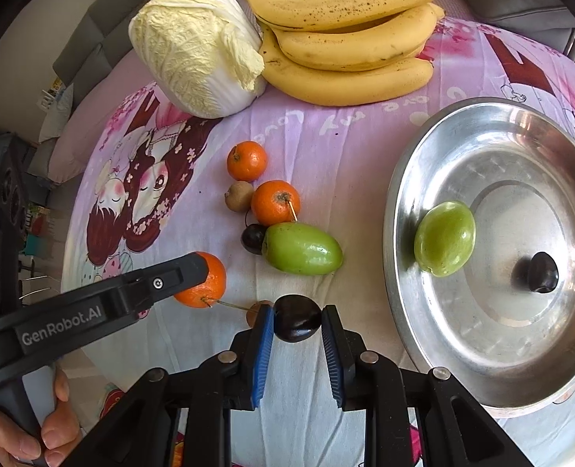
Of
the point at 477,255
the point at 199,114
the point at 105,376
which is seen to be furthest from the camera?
the point at 105,376

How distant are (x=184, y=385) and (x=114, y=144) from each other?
48.8cm

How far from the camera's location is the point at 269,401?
0.163 meters

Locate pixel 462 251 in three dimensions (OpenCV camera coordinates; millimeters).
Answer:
(103, 9, 115)

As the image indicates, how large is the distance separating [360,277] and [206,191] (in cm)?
17.2

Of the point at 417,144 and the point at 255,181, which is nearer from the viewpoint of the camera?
the point at 417,144

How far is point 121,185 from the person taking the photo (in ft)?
1.031

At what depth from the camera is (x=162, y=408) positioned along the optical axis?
0.052m

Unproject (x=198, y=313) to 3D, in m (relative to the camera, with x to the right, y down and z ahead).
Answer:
(-0.084, 0.074, 0.209)

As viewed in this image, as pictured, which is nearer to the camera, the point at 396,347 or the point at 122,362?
the point at 396,347

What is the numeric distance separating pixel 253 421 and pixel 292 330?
0.126 m

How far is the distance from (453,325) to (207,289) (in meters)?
0.169

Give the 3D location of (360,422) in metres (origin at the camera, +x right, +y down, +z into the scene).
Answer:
(0.054, 0.140, 0.132)

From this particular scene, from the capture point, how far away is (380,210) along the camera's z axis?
16.9cm

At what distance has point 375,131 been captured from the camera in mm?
183

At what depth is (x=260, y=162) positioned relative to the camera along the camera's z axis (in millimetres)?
200

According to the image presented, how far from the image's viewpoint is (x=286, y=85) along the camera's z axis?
19.6cm

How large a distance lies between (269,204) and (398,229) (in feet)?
0.301

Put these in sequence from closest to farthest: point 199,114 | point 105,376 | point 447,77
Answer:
point 447,77, point 199,114, point 105,376

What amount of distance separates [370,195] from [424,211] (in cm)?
4.3

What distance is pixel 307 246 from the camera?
15.7 centimetres

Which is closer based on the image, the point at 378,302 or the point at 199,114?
the point at 378,302

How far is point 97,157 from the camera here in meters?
0.397
